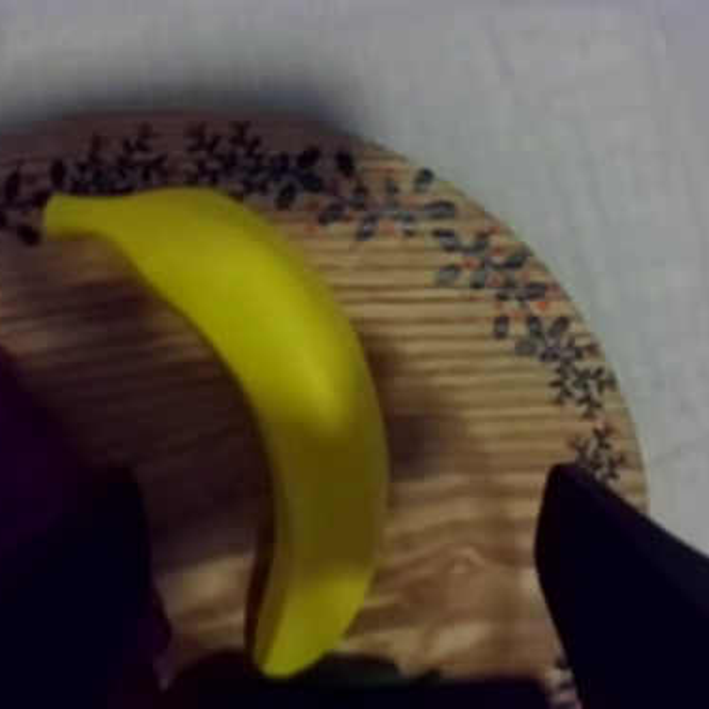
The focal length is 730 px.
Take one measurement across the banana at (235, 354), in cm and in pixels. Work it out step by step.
True span: about 13.0 cm
Endpoints: (156, 192), (359, 609)
Span in pixels = sqrt((359 - 156)^2 + (609 - 192)^2) = 464 px
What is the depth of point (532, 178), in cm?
24.2
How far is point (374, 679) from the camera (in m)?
0.237
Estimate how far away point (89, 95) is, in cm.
21.1
